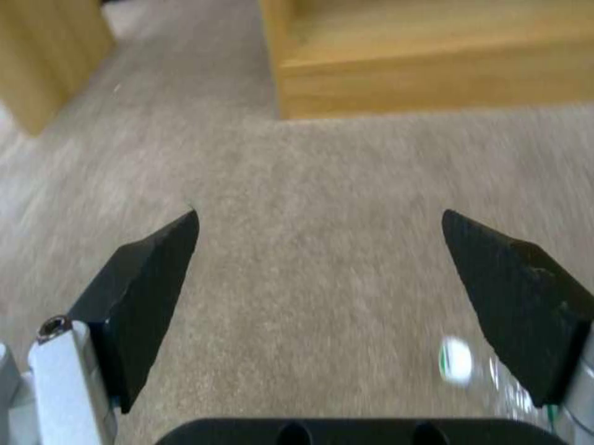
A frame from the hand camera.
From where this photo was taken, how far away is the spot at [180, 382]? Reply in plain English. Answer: 39.4 centimeters.
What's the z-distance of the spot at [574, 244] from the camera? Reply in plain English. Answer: Close to 37.2 centimeters.
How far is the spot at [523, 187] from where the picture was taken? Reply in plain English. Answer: Somewhere near 42.4 centimeters.
